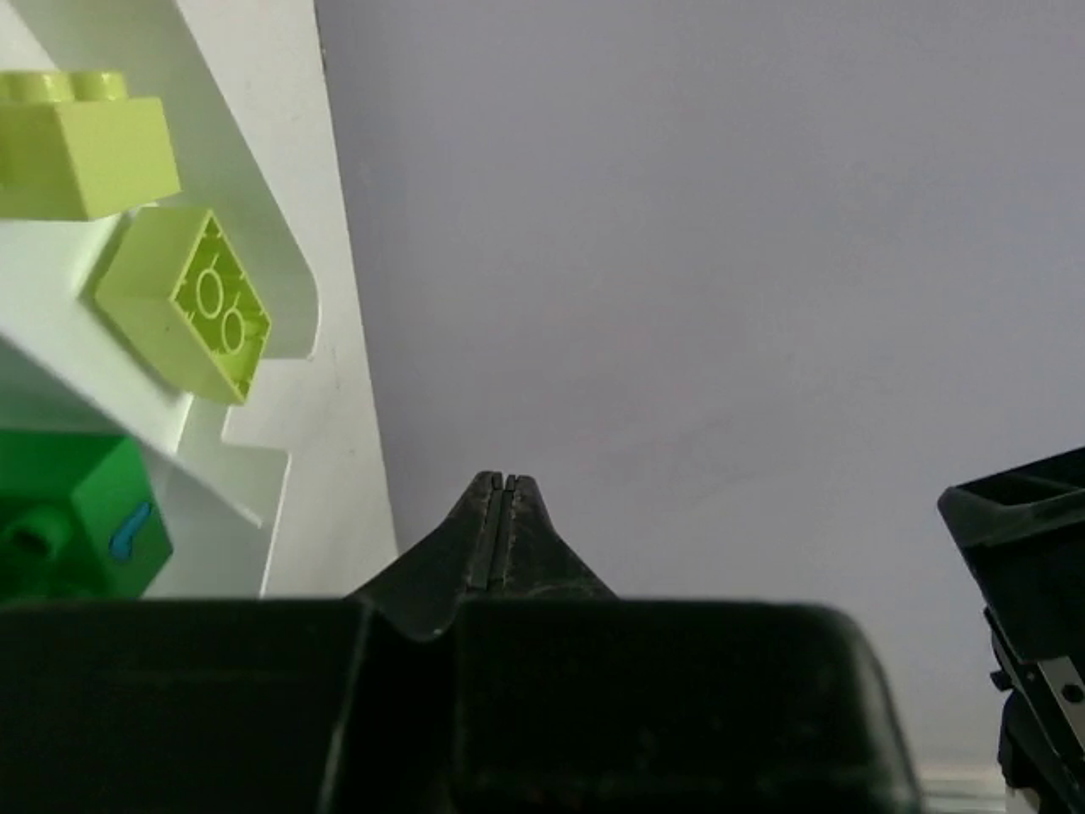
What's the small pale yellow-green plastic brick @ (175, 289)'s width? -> about 5.0 centimetres
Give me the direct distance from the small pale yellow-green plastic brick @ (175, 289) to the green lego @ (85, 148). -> about 4.6 centimetres
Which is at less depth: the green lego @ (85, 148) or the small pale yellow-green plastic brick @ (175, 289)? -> the green lego
